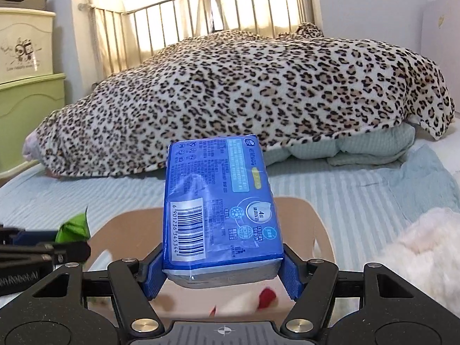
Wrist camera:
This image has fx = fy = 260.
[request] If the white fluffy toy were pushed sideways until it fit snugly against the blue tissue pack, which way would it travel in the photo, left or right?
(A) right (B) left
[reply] B
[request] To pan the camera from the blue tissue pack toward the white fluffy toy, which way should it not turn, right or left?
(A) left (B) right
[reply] A
